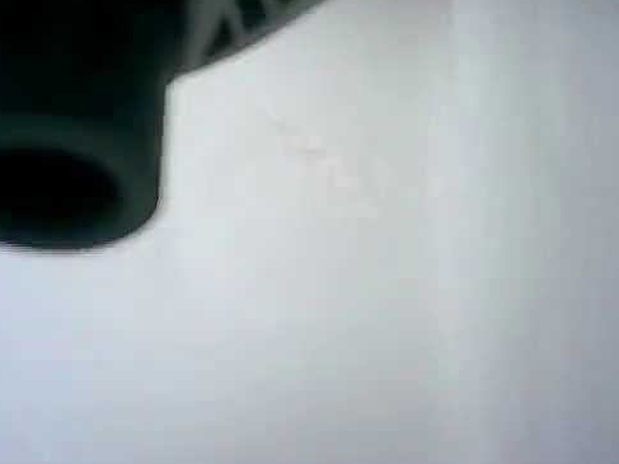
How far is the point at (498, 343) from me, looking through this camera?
I'd say 23.3 cm.
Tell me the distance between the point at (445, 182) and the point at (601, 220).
6.4 cm or so.
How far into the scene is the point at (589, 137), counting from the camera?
21.8 cm from the camera.
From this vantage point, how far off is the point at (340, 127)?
Depth: 22.2 cm.
